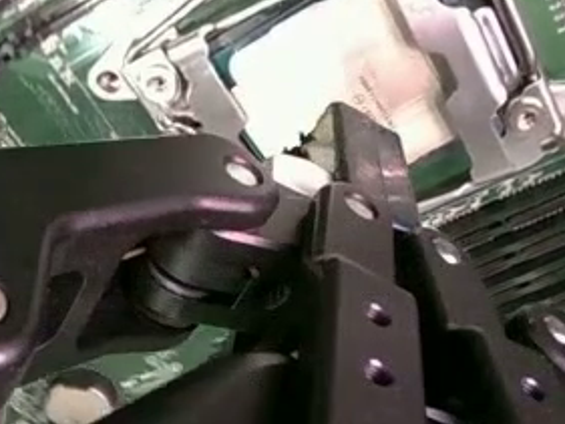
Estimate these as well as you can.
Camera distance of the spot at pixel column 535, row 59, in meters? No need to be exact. 0.18 meters.
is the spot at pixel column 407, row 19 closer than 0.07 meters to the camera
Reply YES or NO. NO.
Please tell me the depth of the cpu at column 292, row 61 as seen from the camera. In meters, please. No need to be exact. 0.17 meters.
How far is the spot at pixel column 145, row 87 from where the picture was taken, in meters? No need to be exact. 0.18 meters.
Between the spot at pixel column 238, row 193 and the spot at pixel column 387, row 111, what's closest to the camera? The spot at pixel column 238, row 193.
